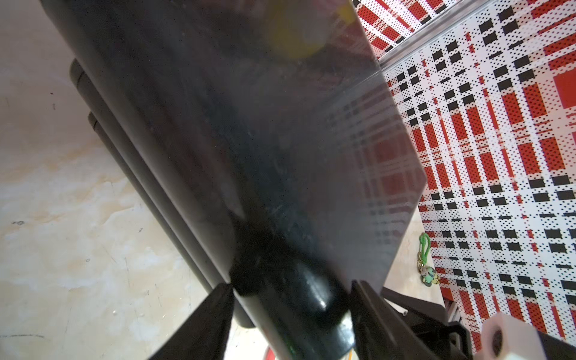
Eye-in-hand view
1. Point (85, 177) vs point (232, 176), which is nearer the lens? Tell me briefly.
Comparing point (85, 177) and point (232, 176), the smaller distance from the camera belongs to point (232, 176).
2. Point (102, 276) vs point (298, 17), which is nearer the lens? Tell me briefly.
Comparing point (102, 276) and point (298, 17), the smaller distance from the camera belongs to point (298, 17).
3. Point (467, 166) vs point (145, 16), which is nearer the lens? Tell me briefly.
Comparing point (467, 166) and point (145, 16), the smaller distance from the camera belongs to point (145, 16).
